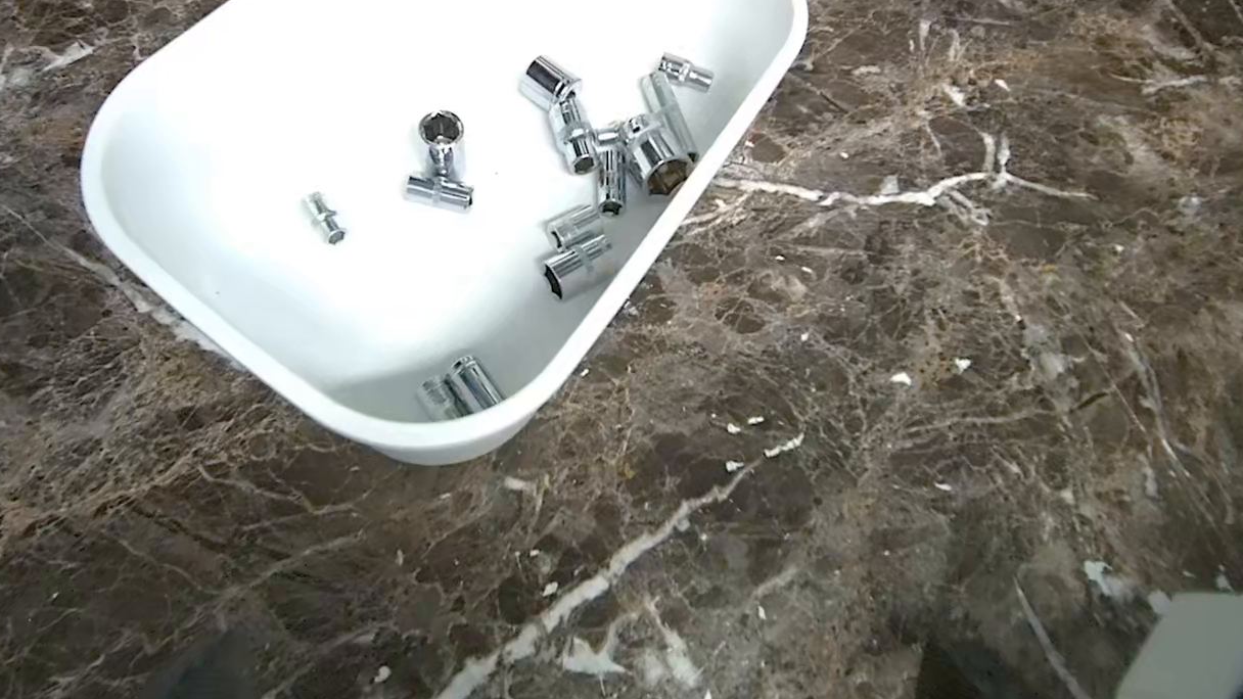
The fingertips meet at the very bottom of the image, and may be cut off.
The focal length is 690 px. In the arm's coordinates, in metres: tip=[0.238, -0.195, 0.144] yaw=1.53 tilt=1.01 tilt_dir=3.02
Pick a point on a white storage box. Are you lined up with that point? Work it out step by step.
White storage box: at (375, 26)
Where the gripper would land, going straight down: (537, 694)
Gap right in the picture: about -0.079 m
Gap up in the picture: about 0.226 m
Picture right, in the arm's axes = (cos(yaw), sin(yaw)) = (cos(1.53), sin(1.53)) = (0.041, 0.999)
Picture up, in the arm's axes = (-sin(yaw), cos(yaw)) = (-0.999, 0.041)
Move = gap right * picture right + gap up * picture up = -0.079 * (0.041, 0.999) + 0.226 * (-0.999, 0.041) = (-0.229, -0.070) m
Goal = tip + move = (0.238, -0.195) + (-0.229, -0.070) = (0.009, -0.265) m
Distance to move = sqrt((-0.229)^2 + (-0.070)^2) = 0.239 m
Lined up (within 0.02 m)? 0.239 >= 0.02, so no
